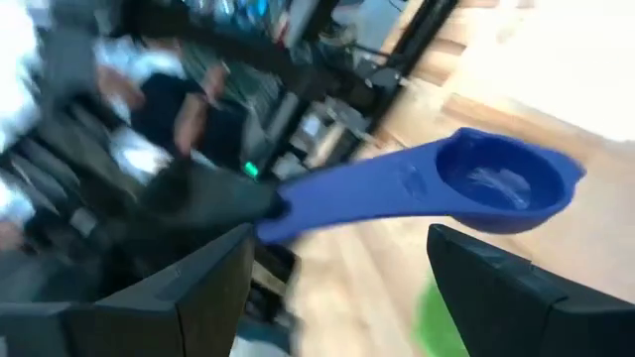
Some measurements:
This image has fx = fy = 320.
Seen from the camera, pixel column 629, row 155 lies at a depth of 220 millimeters.
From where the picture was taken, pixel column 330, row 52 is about 508 millimeters away.
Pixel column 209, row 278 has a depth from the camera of 71 millimeters.
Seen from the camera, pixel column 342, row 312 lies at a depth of 423 millimeters.
